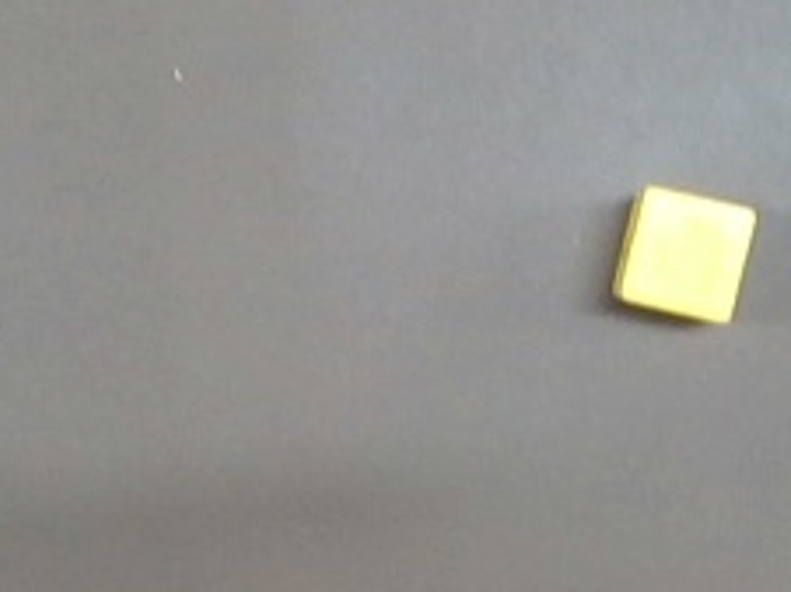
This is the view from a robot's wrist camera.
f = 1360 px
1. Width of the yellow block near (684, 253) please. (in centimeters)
5.3cm
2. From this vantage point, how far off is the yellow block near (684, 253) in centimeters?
60.6cm
